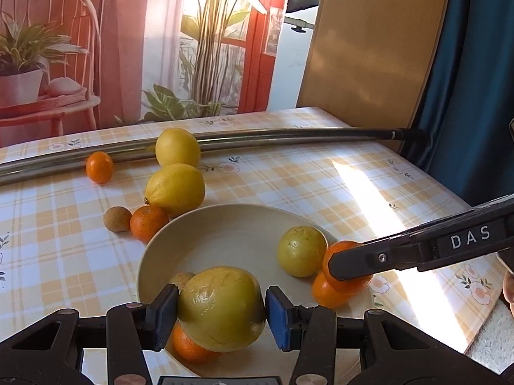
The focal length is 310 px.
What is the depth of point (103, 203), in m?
0.33
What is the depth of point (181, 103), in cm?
81.0
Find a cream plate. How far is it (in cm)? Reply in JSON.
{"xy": [241, 236], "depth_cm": 30.7}
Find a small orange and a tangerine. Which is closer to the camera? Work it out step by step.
Small orange: at (147, 219), depth ~ 27.8 cm
Tangerine: at (190, 351), depth ~ 18.9 cm
Comparison: 18.9 < 27.8
Closer: tangerine
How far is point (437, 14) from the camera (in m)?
0.47
